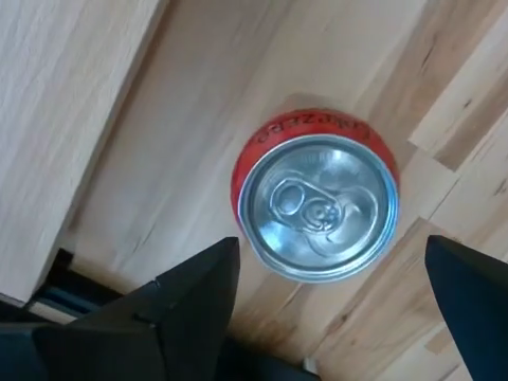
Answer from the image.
<question>How far apart are the jaw tips and the red cola can seen at 315,189, in m?</question>
<answer>0.022</answer>
